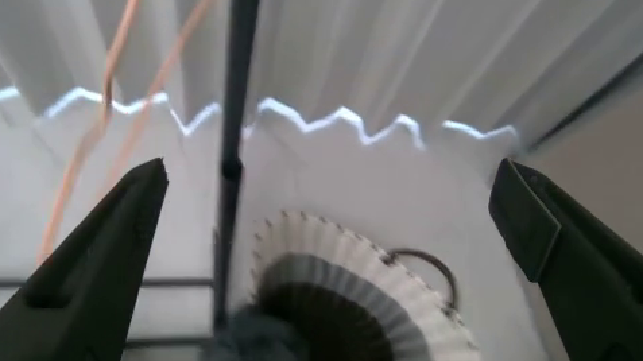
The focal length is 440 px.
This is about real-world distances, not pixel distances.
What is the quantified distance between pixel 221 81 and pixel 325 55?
0.303 m

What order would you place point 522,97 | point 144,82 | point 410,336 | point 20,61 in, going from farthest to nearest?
point 522,97 → point 144,82 → point 20,61 → point 410,336

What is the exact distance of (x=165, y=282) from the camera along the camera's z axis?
106.7 cm

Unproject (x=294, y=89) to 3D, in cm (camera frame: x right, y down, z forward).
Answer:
(-8.1, -26.3, 126.2)

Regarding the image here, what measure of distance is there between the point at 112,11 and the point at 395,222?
3.071ft

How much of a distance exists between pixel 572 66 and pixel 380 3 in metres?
0.656

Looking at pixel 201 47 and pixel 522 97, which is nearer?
pixel 201 47

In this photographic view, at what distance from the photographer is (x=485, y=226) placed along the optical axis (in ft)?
4.573

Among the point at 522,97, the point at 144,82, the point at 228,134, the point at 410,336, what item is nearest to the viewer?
the point at 228,134

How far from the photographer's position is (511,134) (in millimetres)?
1559

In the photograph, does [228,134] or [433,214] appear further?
[433,214]

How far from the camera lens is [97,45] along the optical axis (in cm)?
105.0

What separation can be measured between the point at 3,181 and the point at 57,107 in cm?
25.5

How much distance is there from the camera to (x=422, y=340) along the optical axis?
83.6 centimetres

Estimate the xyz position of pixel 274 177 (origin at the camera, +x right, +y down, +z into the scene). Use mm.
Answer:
(-142, -9, 1283)

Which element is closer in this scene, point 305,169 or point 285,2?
point 285,2

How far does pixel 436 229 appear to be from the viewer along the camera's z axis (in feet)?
4.400

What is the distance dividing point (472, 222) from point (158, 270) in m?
0.940

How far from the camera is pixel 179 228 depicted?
114.7 cm

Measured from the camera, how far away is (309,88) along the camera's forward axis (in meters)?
1.242

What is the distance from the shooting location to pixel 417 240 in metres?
1.312

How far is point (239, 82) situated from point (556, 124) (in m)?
1.284

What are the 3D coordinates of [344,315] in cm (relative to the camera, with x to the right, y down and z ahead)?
(5.1, 31.4, 100.6)
